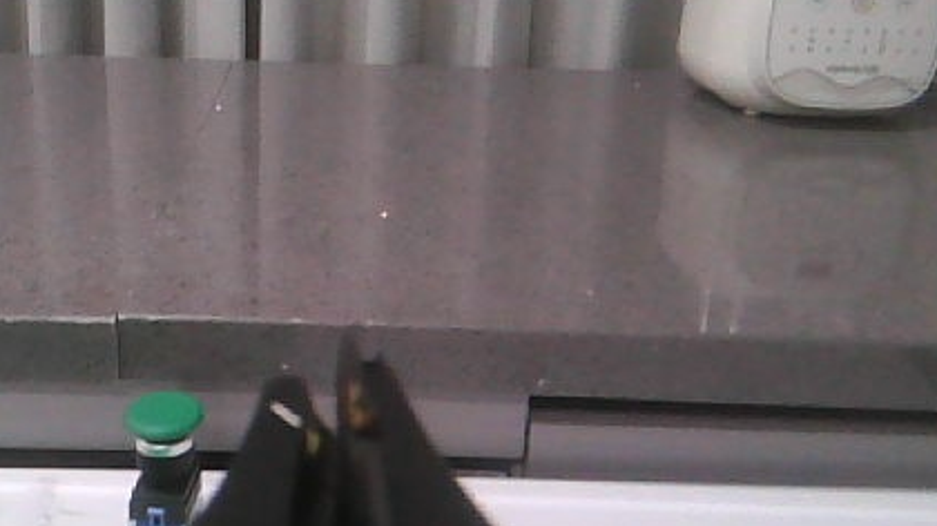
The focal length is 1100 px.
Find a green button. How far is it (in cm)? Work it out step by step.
Pixel: (168, 415)
Edges: (126, 416), (204, 416)
Apparent size = 204 - 126 = 78 px
Actual size ≈ 3.8 cm
Distance from the camera = focal length * actual size / apparent size = 1100 * 3.8 / 78 = 53.6 cm
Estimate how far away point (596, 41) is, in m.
1.21
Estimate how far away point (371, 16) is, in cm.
118.6
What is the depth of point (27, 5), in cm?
121.4
